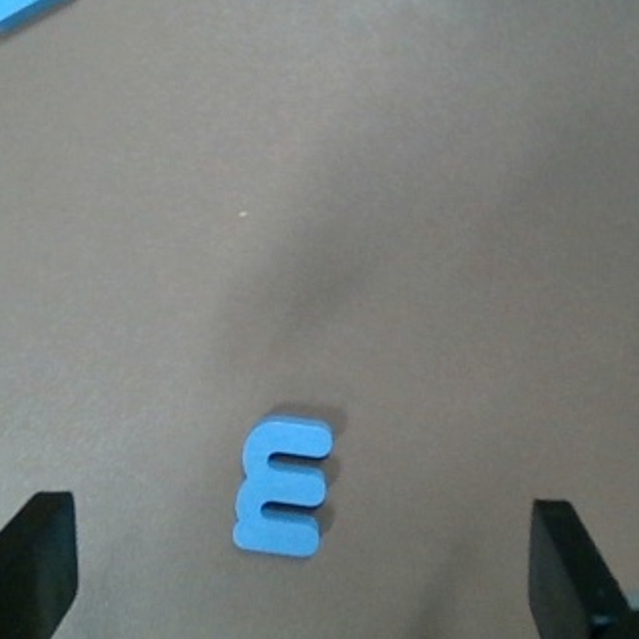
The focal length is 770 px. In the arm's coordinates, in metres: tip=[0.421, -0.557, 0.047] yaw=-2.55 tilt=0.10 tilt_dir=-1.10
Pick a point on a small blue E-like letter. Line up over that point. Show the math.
Small blue E-like letter: at (285, 484)
Going straight down, the gripper lands at: (313, 474)
Gap right in the picture: about -0.008 m
Gap up in the picture: about -0.003 m
Picture right, in the arm's axes = (cos(yaw), sin(yaw)) = (cos(-2.55), sin(-2.55)) = (-0.830, -0.558)
Picture up, in the arm's axes = (-sin(yaw), cos(yaw)) = (0.558, -0.830)
Move = gap right * picture right + gap up * picture up = -0.008 * (-0.830, -0.558) + (-0.003) * (0.558, -0.830) = (0.005, 0.007) m
Target = tip + move = (0.421, -0.557) + (0.005, 0.007) = (0.426, -0.550) m
Distance to move = sqrt(0.005^2 + 0.007^2) = 0.009 m
Lined up already (within 0.02 m)? 0.009 < 0.02, so yes
